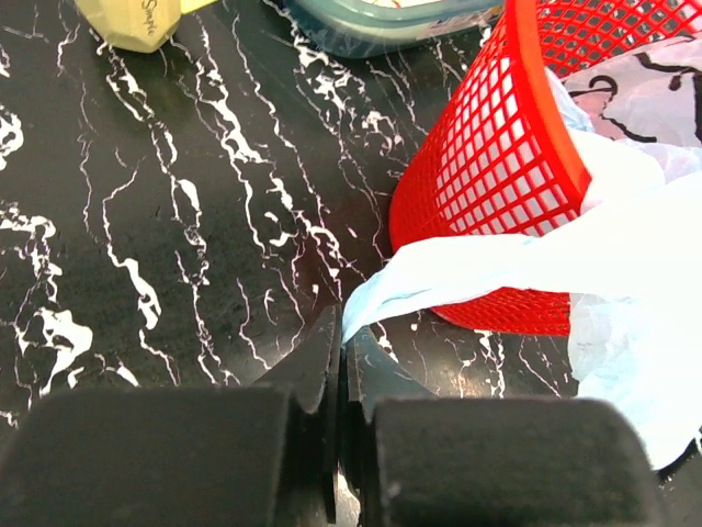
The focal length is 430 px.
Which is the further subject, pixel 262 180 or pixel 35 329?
pixel 262 180

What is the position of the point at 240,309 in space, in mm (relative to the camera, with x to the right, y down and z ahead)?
(-84, 31, 321)

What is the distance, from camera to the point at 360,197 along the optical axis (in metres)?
0.377

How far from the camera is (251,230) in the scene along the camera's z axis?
1.110ft

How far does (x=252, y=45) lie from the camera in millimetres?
379

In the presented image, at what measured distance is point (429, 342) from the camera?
0.365 m

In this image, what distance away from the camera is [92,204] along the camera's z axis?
0.999 ft

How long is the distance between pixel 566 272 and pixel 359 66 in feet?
1.164

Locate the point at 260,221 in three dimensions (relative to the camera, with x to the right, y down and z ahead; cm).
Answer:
(-7.4, -3.7, 34.2)

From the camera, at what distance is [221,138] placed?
348 mm

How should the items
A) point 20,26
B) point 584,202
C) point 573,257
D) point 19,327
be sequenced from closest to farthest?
point 573,257 < point 584,202 < point 19,327 < point 20,26

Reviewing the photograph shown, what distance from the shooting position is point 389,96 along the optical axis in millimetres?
415

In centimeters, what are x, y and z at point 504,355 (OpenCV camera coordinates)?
(13.7, 7.9, 38.6)

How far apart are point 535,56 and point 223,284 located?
9.81 inches

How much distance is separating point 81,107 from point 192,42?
0.107 meters

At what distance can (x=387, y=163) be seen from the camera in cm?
39.5

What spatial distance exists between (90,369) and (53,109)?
0.192 m

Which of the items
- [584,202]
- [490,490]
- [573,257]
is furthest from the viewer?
[584,202]

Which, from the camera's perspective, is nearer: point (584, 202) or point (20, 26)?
point (584, 202)

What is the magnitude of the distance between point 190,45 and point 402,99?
197mm

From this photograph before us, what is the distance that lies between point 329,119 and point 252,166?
0.087 metres

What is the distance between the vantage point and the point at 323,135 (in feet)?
1.246

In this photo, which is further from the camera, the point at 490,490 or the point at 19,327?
the point at 19,327
